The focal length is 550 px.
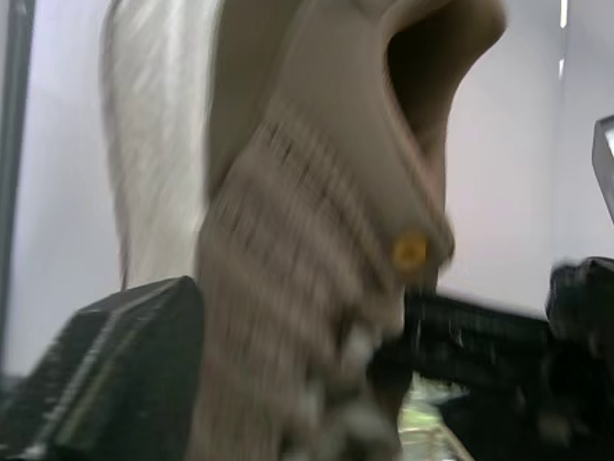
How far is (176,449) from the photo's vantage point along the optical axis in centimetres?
8.2

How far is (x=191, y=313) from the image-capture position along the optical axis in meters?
0.093

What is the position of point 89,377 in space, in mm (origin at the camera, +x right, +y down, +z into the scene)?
(-25, 17, 64)

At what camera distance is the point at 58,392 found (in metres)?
0.062

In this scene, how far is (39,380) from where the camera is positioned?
6.5 cm

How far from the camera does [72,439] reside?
0.057 metres

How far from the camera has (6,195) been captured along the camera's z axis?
850mm

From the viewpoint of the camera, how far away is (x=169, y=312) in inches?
3.23

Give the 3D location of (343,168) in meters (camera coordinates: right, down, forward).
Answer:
(0.007, -0.012, 0.108)

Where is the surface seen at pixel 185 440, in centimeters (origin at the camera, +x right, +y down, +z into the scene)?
(-2.0, 3.4, 8.8)

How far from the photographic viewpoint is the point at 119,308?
0.079 metres

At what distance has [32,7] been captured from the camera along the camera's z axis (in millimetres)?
872
